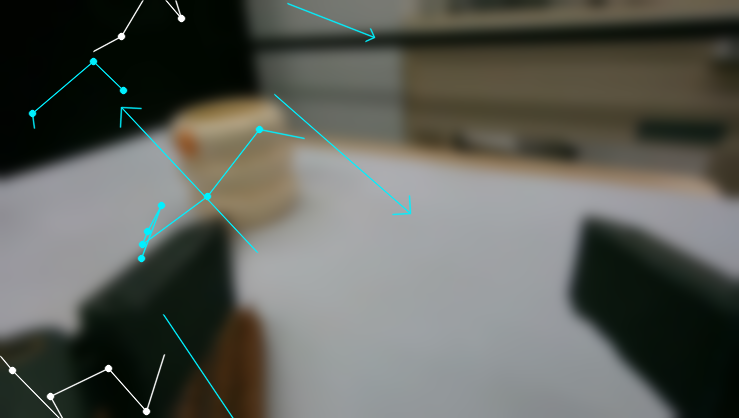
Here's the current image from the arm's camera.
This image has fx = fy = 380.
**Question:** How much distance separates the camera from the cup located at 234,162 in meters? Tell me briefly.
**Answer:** Depth: 0.315 m.

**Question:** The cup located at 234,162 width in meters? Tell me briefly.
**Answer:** roughly 0.096 m

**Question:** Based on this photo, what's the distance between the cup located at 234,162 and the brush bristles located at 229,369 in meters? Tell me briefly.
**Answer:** I'd say 0.184 m.

